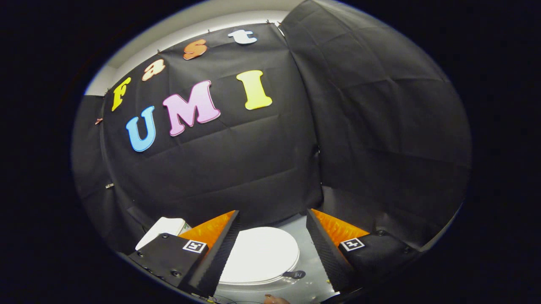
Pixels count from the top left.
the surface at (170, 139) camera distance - 27.2 in.
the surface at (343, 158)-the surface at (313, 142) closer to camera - The surface at (343, 158).
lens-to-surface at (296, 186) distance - 39.3 in.
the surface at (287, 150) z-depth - 35.5 in.
